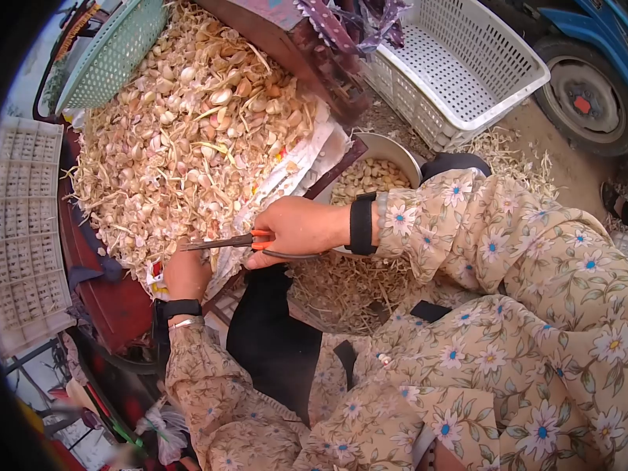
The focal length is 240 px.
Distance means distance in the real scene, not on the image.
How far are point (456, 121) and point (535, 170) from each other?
1.621 feet

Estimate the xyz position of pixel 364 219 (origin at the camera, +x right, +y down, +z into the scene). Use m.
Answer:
(0.048, -0.015, 0.231)

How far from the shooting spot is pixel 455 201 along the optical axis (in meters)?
0.185

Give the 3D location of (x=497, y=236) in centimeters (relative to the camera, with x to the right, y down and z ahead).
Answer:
(16.1, 0.0, 16.9)

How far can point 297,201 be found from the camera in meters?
0.269

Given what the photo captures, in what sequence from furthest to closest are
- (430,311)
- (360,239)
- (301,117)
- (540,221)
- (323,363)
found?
(323,363) > (301,117) > (430,311) > (360,239) > (540,221)

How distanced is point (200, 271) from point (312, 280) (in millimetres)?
427

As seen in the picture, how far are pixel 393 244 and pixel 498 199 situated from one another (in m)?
0.111

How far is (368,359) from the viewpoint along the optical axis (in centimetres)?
30.4

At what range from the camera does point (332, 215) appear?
24.6cm

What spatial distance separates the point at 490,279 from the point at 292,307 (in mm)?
673

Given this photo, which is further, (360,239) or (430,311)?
(430,311)

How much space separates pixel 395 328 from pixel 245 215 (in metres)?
0.277

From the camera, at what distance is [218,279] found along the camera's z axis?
0.420 m

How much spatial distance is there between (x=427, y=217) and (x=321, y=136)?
6.83 inches

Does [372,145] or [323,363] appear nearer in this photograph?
[323,363]

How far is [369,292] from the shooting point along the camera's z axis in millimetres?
707

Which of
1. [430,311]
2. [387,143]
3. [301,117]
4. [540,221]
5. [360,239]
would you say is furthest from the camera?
[387,143]

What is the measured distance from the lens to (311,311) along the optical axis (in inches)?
31.29

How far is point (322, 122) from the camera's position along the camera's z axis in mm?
291

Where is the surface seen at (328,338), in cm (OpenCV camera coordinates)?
(2.2, 18.1, 39.7)

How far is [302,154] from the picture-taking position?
0.331m

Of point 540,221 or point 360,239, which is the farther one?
point 360,239
